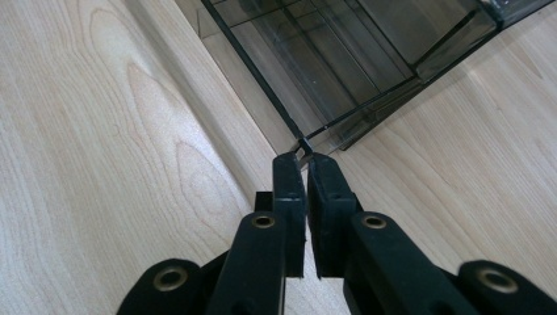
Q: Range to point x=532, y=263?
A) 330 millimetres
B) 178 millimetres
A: B
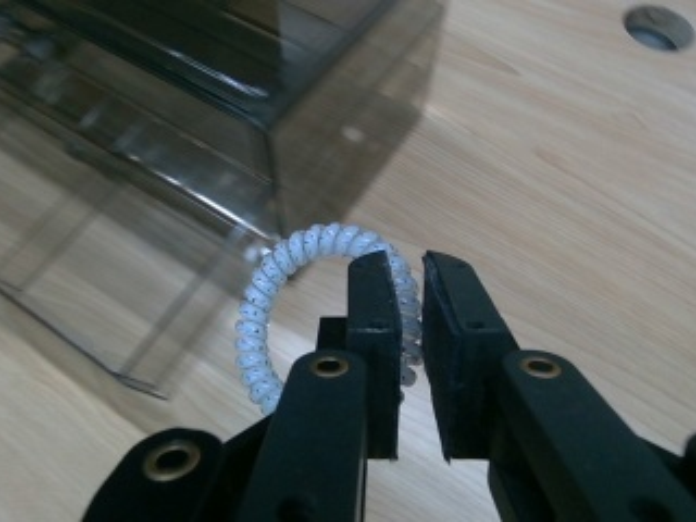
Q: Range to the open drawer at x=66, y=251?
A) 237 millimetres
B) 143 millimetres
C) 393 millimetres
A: A
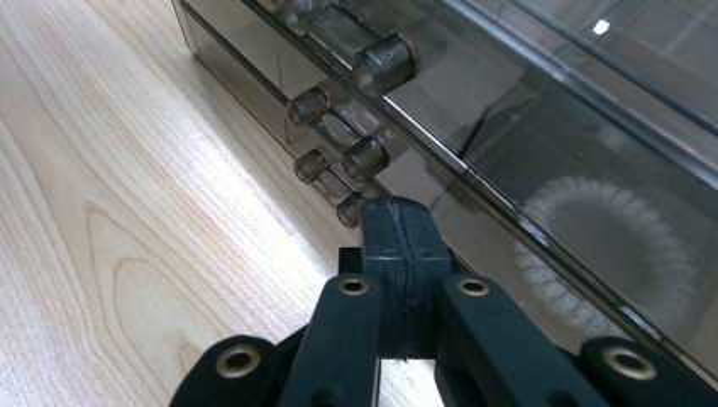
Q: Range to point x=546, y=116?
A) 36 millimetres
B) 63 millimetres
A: B
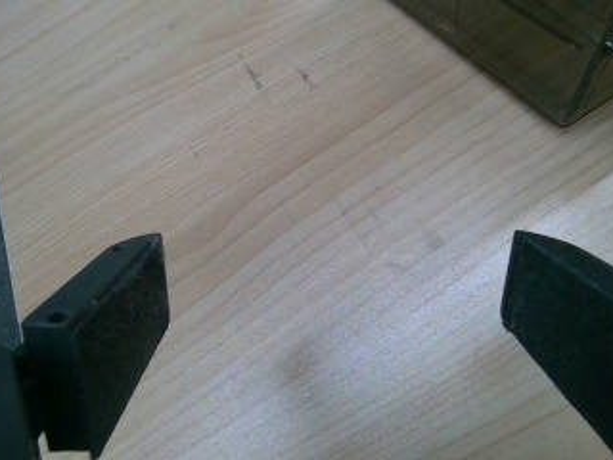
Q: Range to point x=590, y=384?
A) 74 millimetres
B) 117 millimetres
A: A
